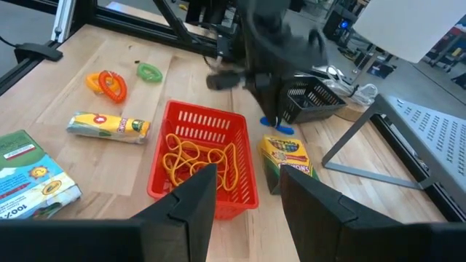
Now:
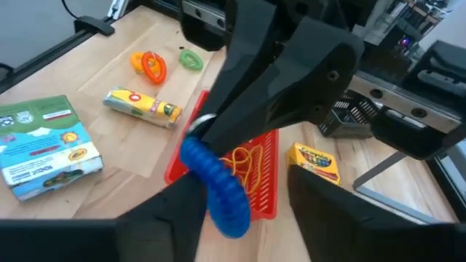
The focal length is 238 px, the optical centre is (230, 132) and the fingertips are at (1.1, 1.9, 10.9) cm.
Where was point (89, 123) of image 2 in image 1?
[57, 153]
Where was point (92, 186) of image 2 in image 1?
[74, 215]
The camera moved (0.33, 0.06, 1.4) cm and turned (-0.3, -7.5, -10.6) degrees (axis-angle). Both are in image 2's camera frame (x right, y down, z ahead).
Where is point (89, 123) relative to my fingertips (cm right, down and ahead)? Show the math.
Same point in image 1: (57, 153)
Lens distortion: small, but the parallax is too slight for a reliable depth
Depth ≈ 29.0 cm
Right of the camera = (x − centre x) × depth / focal length = (89 − 230) × 29.0 / 238 = -17.2 cm
Down from the camera = (y − centre y) × depth / focal length = (123 − 132) × 29.0 / 238 = -1.1 cm
Offset = (right, down, depth) − fingertips = (-17.2, -1.1, 29.0) − (1.1, 1.9, 10.9) = (-18.3, -3.0, 18.1) cm
Between the fingers? no
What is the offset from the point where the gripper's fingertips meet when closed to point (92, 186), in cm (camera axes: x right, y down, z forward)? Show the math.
Same point in image 1: (74, 215)
Lens distortion: small, but the parallax is too slight for a reliable depth
Depth ≈ 24.3 cm
Right of the camera = (x − centre x) × depth / focal length = (92 − 230) × 24.3 / 238 = -14.1 cm
Down from the camera = (y − centre y) × depth / focal length = (186 − 132) × 24.3 / 238 = 5.5 cm
Offset = (right, down, depth) − fingertips = (-14.1, 5.5, 24.3) − (1.1, 1.9, 10.9) = (-15.2, 3.6, 13.4) cm
Between the fingers? no
